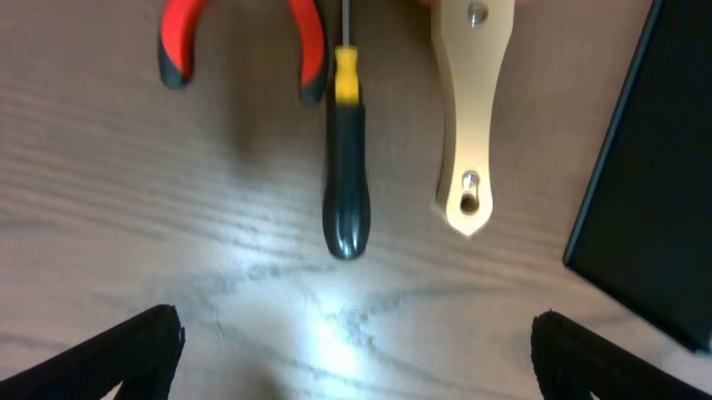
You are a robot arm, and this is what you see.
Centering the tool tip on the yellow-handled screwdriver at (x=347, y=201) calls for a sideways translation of 0.2 in left.
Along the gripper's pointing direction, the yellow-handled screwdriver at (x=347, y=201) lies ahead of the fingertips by 3.2 in.
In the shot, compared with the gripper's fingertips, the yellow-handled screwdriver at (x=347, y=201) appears higher.
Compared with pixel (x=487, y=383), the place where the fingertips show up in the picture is higher.
